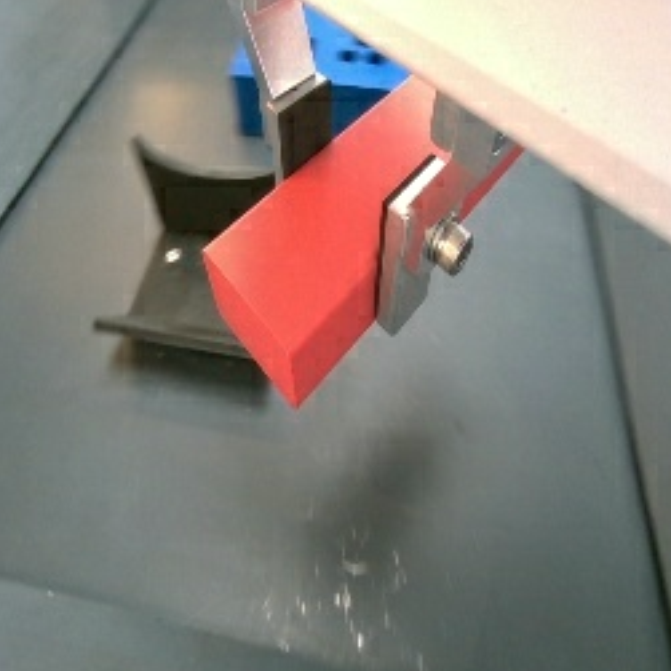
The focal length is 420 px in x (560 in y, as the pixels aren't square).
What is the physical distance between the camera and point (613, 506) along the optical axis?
10.32 inches

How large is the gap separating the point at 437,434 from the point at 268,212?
0.195 meters

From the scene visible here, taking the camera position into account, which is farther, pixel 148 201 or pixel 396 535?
pixel 148 201

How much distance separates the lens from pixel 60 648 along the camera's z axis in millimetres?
206

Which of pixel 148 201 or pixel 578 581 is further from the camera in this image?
pixel 148 201

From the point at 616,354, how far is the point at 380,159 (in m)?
0.264

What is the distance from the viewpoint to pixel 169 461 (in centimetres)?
27.5

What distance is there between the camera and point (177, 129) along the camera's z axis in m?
0.429

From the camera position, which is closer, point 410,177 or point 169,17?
point 410,177

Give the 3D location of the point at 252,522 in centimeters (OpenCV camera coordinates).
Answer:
(-5.2, 8.8, 25.8)

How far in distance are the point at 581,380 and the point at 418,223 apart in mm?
251

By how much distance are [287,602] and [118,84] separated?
0.455 m

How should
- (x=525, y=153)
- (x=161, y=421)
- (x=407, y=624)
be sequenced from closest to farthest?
(x=407, y=624) → (x=161, y=421) → (x=525, y=153)

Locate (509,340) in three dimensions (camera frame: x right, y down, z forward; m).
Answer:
(0.131, 0.003, 0.316)

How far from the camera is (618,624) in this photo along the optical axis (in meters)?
0.234

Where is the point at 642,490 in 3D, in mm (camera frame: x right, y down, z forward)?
(196, 74, 267)

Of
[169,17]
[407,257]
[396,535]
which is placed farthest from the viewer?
[169,17]

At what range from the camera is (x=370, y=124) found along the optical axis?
147mm

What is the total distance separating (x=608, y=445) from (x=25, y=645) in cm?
35.2

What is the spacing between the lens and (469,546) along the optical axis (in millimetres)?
252

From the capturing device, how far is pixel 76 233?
36.4cm

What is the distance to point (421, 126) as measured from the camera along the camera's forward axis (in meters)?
0.146

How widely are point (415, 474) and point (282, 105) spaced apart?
20.1cm
